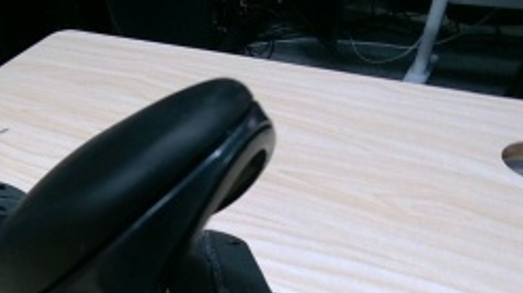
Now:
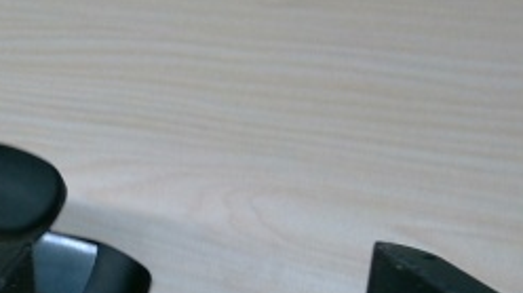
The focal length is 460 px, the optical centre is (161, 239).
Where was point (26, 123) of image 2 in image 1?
out of view
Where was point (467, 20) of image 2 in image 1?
out of view
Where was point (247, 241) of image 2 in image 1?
out of view
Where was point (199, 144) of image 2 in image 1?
out of view
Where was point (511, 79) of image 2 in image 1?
out of view
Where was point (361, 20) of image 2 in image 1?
out of view
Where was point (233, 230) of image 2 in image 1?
out of view
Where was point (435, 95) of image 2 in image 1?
out of view
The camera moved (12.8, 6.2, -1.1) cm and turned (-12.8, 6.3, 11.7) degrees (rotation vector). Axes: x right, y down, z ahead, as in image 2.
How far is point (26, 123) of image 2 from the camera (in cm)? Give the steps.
Match in image 1: out of view, so can't triangulate
Depth ≈ 28.4 cm
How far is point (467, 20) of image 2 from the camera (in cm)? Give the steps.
Match in image 1: out of view, so can't triangulate
Depth ≈ 27.2 cm
